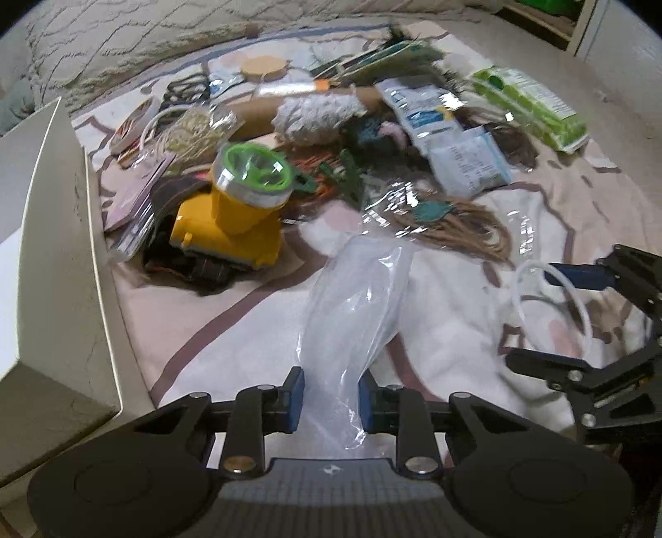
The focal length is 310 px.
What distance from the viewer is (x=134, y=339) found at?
0.612 ft

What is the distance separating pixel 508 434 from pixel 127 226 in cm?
25.9

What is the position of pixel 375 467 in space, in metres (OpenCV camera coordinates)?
(0.010, 0.037, 0.062)

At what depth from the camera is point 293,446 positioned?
151 mm

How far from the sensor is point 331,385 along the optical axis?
0.144m

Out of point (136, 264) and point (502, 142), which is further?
point (502, 142)

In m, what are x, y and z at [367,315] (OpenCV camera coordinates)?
(0.020, 0.006, 0.165)

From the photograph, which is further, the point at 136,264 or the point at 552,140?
the point at 552,140

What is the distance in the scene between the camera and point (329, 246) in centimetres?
21.9

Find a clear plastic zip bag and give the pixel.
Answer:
[352, 298]

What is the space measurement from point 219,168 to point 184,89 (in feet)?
0.842

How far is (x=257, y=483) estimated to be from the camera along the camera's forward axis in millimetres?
55

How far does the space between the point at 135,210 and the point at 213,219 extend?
0.079 meters

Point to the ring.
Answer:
(517,290)

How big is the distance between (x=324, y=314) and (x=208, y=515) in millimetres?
131

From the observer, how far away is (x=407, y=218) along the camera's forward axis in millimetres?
225

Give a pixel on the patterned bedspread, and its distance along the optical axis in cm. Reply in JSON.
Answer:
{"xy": [248, 331], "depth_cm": 19.1}

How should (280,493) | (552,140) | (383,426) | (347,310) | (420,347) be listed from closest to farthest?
(280,493), (383,426), (347,310), (420,347), (552,140)

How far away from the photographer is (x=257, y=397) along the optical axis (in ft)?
0.304

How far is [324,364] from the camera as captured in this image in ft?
0.500
